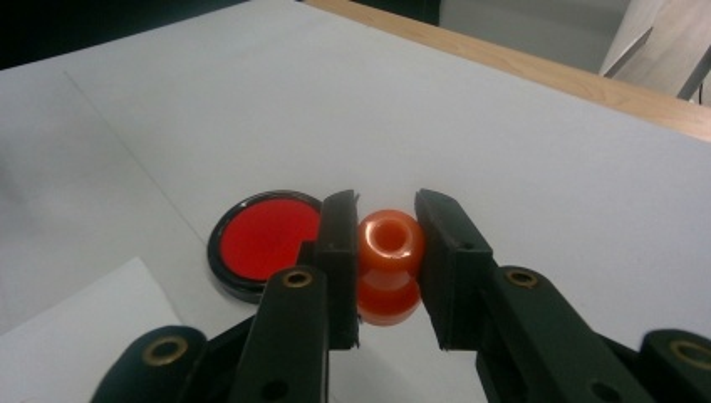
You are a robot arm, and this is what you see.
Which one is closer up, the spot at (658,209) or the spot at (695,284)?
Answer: the spot at (695,284)
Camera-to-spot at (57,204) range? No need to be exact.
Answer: about 234 mm
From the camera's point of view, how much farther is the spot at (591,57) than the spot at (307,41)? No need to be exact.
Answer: about 929 mm
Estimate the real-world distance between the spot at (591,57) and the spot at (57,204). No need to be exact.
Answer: about 1625 mm
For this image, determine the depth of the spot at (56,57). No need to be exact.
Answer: about 388 mm
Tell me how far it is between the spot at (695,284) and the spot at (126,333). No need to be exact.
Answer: about 269 mm
